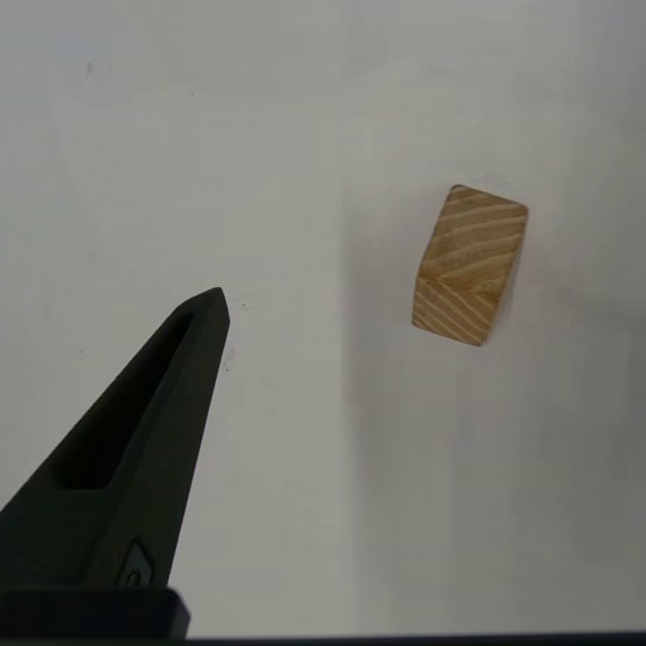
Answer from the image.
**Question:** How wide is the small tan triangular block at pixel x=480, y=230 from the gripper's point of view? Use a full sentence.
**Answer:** The span of the small tan triangular block at pixel x=480, y=230 from edge to edge is 2.5 cm.

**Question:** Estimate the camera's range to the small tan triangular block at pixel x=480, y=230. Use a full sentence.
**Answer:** The range from the camera to the small tan triangular block at pixel x=480, y=230 is 17.1 cm.

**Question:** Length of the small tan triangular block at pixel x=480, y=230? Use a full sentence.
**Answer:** Tip to tip, the small tan triangular block at pixel x=480, y=230 measures about 4.6 cm.

